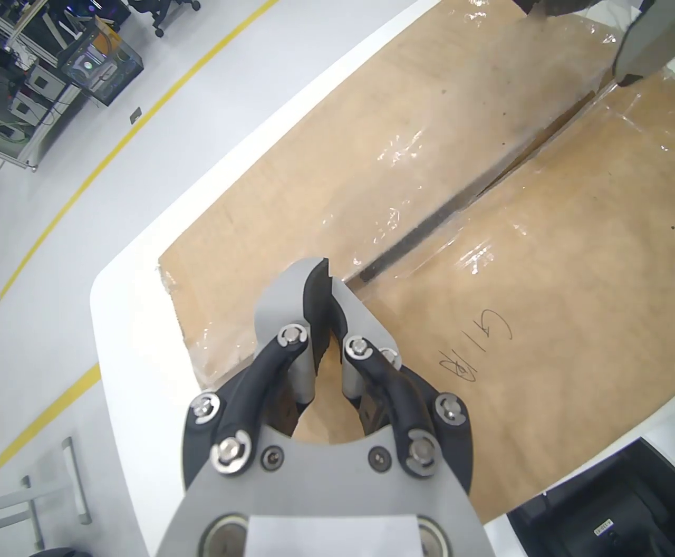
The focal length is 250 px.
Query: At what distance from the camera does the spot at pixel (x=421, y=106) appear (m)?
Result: 0.146
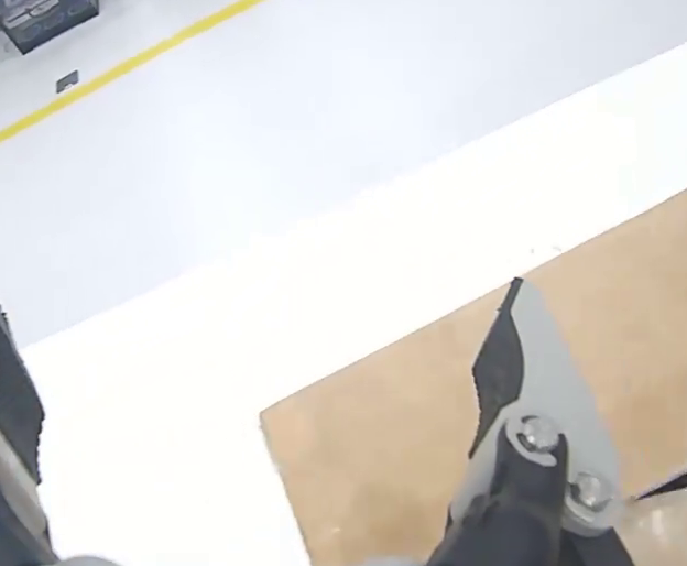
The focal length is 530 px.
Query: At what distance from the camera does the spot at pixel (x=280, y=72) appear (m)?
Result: 1.826
